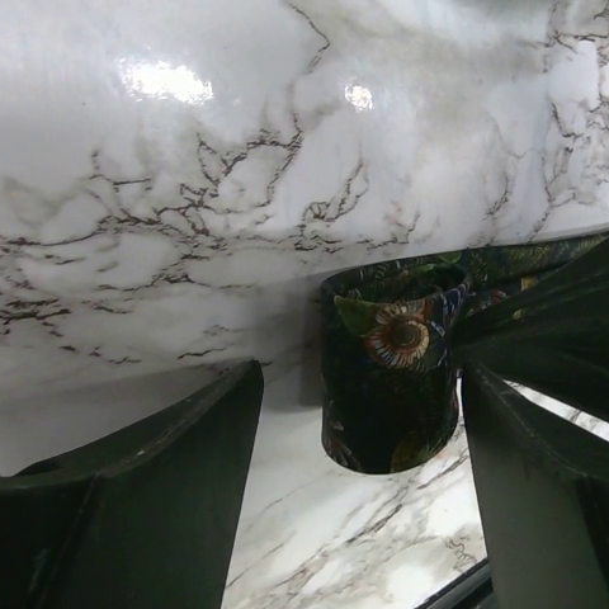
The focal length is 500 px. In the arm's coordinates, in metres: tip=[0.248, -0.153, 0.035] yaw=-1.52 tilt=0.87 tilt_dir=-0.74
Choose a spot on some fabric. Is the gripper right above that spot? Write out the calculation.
Fabric: pixel (391, 314)
Where the gripper would land: (357, 373)
Offset right in the image ≈ 0.002 m
Offset up in the image ≈ 0.021 m
Image right, in the arm's axes = (cos(yaw), sin(yaw)) = (cos(-1.52), sin(-1.52)) = (0.051, -0.999)
Image up, in the arm's axes = (-sin(yaw), cos(yaw)) = (0.999, 0.051)
Move = offset right · image right + offset up · image up = 0.002 · (0.051, -0.999) + 0.021 · (0.999, 0.051) = (0.021, -0.001) m
Target = tip + move = (0.248, -0.153) + (0.021, -0.001) = (0.269, -0.154) m
Length of the move = √(0.021² + (-0.001)²) = 0.021 m
Lined up (within 0.02 m)? 0.021 ≥ 0.02, so no
